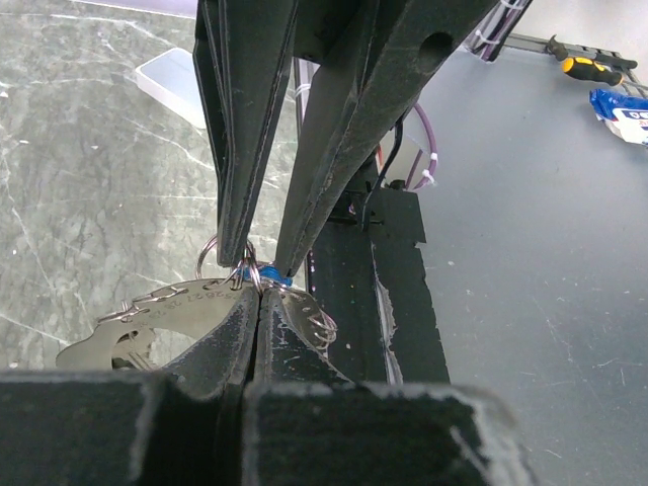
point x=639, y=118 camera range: 0.683 m
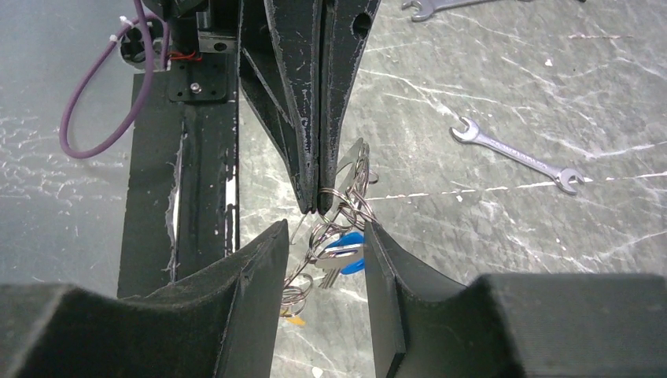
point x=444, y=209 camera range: 0.397 m
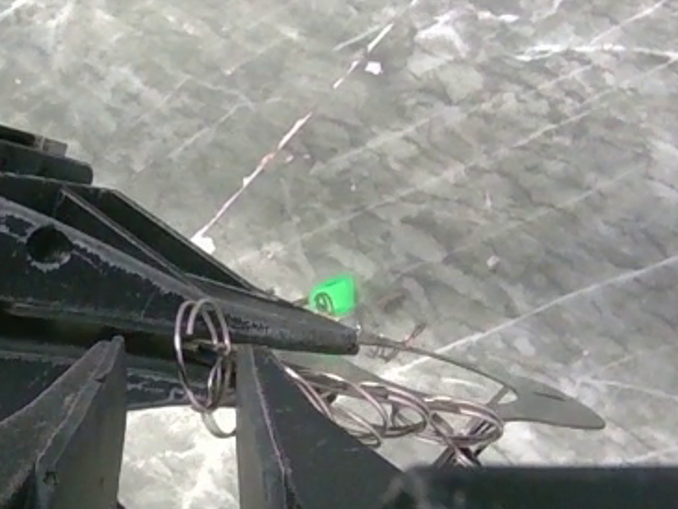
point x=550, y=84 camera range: 0.391 m
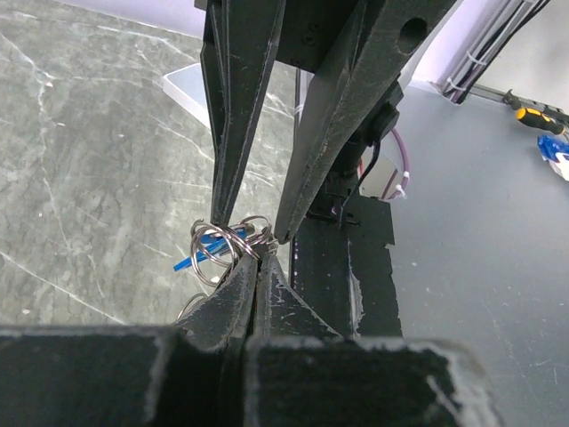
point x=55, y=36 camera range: 0.531 m
